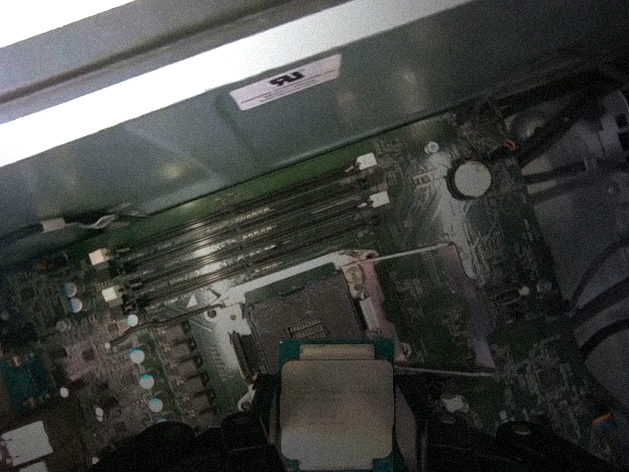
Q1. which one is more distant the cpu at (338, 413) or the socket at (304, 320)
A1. the socket

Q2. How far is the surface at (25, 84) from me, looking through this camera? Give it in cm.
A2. around 6.7 centimeters

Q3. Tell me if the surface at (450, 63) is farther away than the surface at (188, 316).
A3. no

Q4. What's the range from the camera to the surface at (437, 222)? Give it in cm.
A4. around 21.9 centimeters

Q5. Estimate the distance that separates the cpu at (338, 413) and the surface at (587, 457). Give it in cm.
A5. around 7.6 centimeters

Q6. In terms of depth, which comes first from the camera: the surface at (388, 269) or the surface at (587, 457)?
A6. the surface at (587, 457)

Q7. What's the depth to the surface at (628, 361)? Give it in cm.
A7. around 23.7 centimeters

